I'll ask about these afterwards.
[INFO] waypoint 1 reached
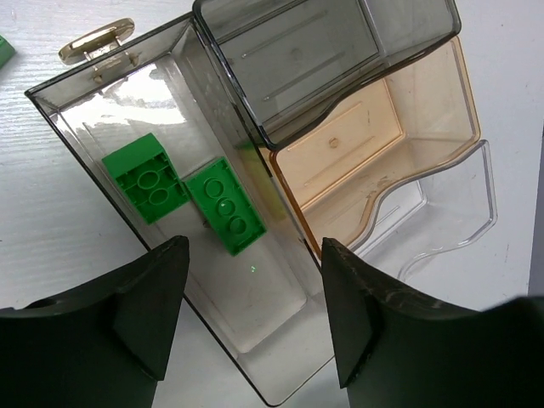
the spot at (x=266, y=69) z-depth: 9.3 inches
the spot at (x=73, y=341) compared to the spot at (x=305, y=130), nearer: the spot at (x=73, y=341)
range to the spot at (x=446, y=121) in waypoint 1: 10.3 inches
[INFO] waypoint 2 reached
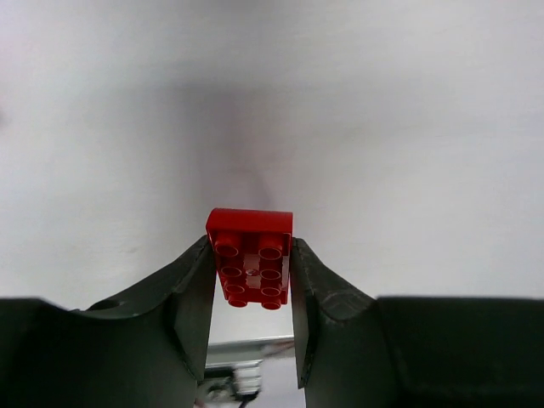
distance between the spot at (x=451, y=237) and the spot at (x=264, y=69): 6.4 inches
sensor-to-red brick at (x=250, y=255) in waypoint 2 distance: 5.4 inches
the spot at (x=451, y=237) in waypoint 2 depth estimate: 8.4 inches
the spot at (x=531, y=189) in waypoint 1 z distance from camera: 16.0 inches
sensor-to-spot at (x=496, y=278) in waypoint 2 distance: 10.0 inches
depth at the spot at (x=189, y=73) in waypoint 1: 8.3 inches
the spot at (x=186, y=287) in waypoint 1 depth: 9.4 inches
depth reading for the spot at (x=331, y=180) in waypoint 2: 6.8 inches
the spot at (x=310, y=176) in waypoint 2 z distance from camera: 6.7 inches
